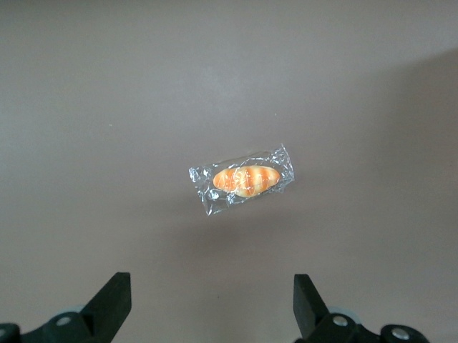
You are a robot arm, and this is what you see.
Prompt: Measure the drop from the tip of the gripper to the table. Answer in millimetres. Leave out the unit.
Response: 406

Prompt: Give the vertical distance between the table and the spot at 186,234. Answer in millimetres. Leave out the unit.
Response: 0

